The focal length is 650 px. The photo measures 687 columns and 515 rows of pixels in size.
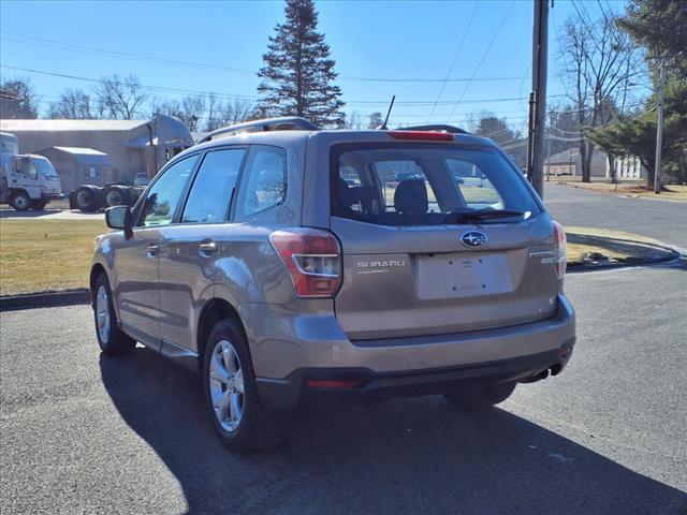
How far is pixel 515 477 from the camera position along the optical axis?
11.5 ft

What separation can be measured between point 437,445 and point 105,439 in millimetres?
2079

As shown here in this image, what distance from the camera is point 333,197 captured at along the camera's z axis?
340cm

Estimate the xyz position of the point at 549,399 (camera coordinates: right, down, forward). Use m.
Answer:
(1.53, 1.06, 4.83)

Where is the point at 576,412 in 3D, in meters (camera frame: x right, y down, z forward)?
(1.63, 1.08, 4.53)

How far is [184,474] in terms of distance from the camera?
3600 mm

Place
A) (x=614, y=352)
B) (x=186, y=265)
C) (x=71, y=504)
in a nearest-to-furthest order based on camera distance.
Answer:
(x=71, y=504) → (x=186, y=265) → (x=614, y=352)

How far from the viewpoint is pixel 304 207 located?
337cm

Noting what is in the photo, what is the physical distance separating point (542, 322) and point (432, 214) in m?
0.94

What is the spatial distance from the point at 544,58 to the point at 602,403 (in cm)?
1208

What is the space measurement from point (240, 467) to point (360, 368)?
3.36ft

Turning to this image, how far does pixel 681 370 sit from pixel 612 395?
3.33 feet

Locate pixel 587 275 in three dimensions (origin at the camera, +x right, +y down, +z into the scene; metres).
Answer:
(4.24, 0.31, 11.29)

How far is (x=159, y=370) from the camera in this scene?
18.7 ft

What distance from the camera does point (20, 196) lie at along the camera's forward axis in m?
31.0

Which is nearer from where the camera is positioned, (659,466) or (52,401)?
(659,466)

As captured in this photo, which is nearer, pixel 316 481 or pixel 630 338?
pixel 316 481

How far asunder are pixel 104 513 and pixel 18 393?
226 centimetres

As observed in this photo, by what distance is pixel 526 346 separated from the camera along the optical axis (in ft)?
11.9

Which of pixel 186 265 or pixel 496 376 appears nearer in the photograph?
pixel 496 376

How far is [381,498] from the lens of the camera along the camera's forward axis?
329 centimetres

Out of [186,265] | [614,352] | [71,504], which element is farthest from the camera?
[614,352]

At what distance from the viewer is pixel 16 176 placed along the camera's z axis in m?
31.1
